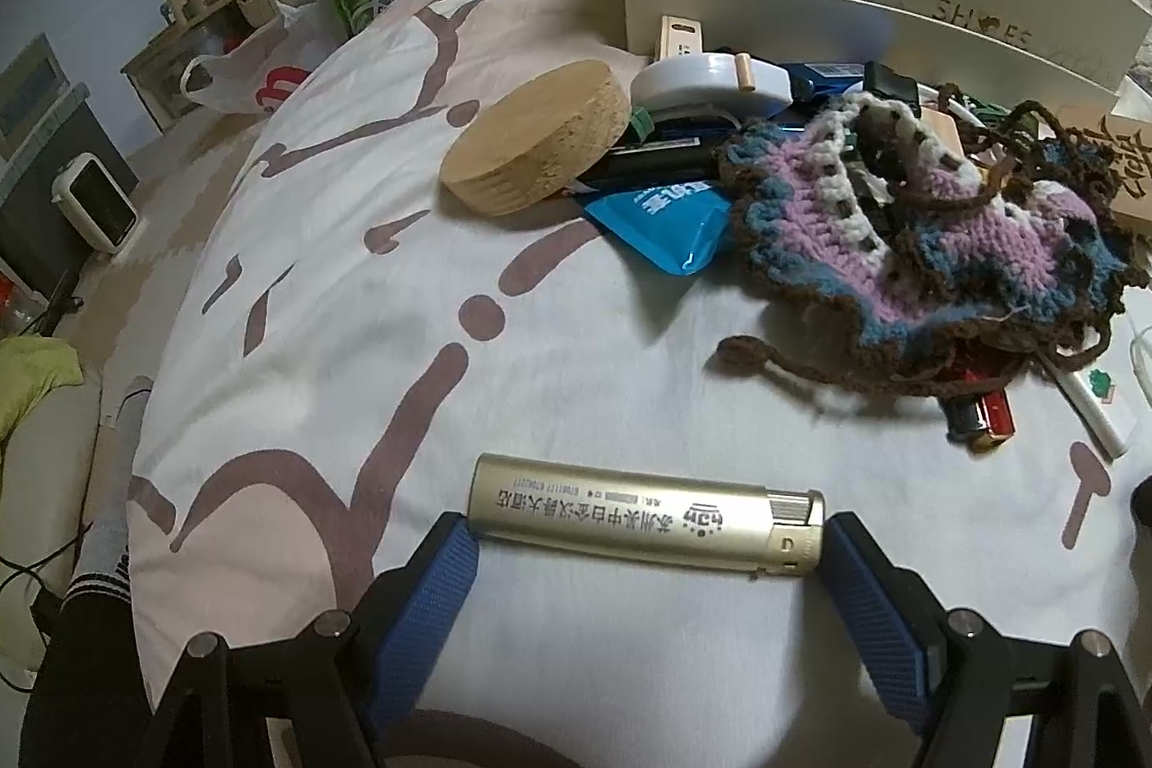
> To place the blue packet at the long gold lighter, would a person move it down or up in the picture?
down
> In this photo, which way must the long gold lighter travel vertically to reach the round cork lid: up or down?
up
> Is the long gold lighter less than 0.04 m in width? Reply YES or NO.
YES
